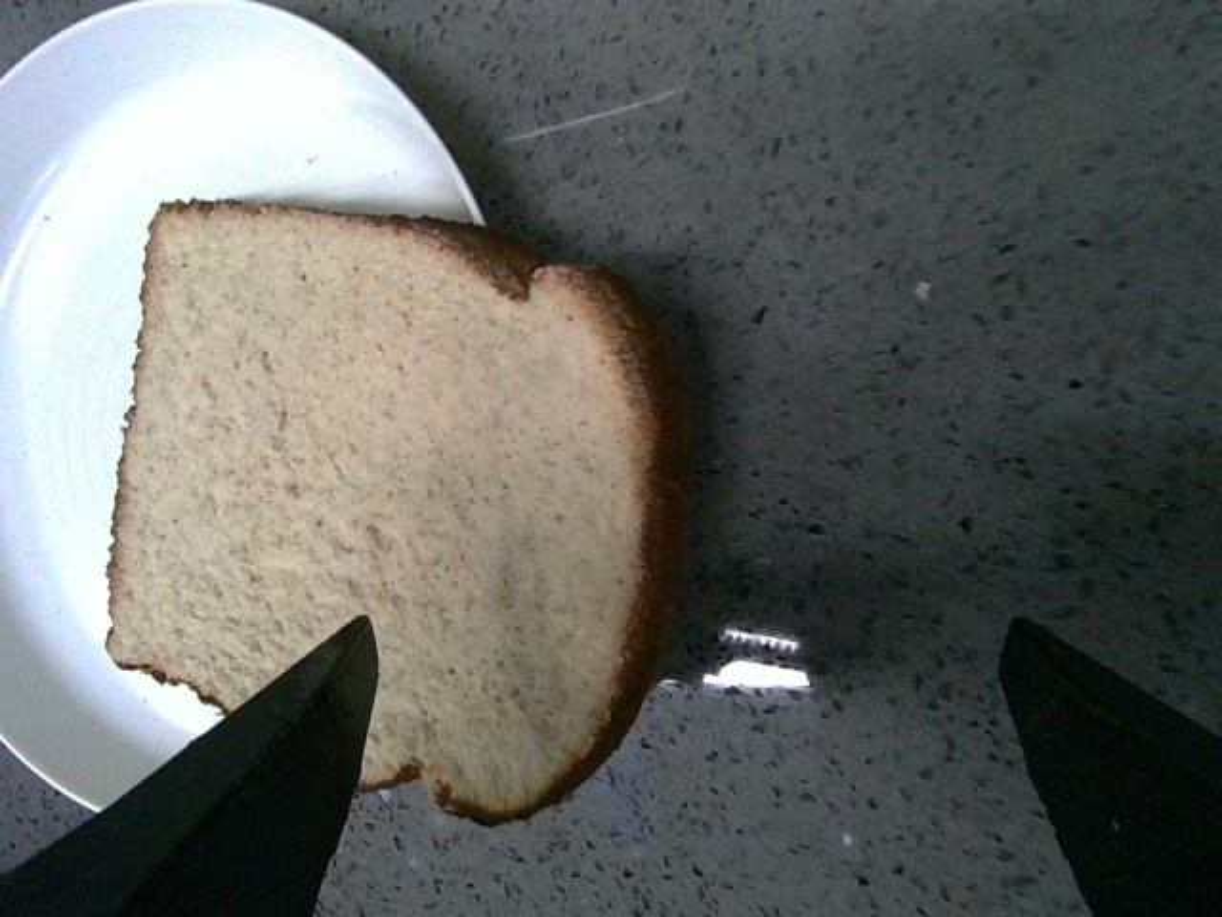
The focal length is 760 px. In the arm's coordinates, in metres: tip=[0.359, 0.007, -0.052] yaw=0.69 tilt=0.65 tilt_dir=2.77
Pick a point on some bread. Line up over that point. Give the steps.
Bread: pixel (405, 425)
Going straight down, the gripper lands at: (737, 594)
Offset right in the image ≈ -0.053 m
Offset up in the image ≈ 0.030 m
Image right, in the arm's axes = (cos(yaw), sin(yaw)) = (cos(0.69), sin(0.69)) = (0.771, 0.637)
Image up, in the arm's axes = (-sin(yaw), cos(yaw)) = (-0.637, 0.771)
Move = offset right · image right + offset up · image up = -0.053 · (0.771, 0.637) + 0.030 · (-0.637, 0.771) = (-0.060, -0.011) m
Goal = tip + move = (0.359, 0.007) + (-0.060, -0.011) = (0.299, -0.004) m
Length of the move = √((-0.060)² + (-0.011)²) = 0.061 m
Already lined up (within 0.02 m)? 0.061 ≥ 0.02, so no
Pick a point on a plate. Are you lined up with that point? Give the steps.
Plate: pixel (163, 100)
Going straight down, the gripper lands at: (737, 594)
Offset right in the image ≈ -0.132 m
Offset up in the image ≈ 0.109 m
Image right, in the arm's axes = (cos(yaw), sin(yaw)) = (cos(0.69), sin(0.69)) = (0.771, 0.637)
Image up, in the arm's axes = (-sin(yaw), cos(yaw)) = (-0.637, 0.771)
Move = offset right · image right + offset up · image up = -0.132 · (0.771, 0.637) + 0.109 · (-0.637, 0.771) = (-0.171, 0.000) m
Goal = tip + move = (0.359, 0.007) + (-0.171, 0.000) = (0.188, 0.007) m
Length of the move = √((-0.171)² + 0.000²) = 0.171 m
Lined up (within 0.02 m)? 0.171 ≥ 0.02, so no
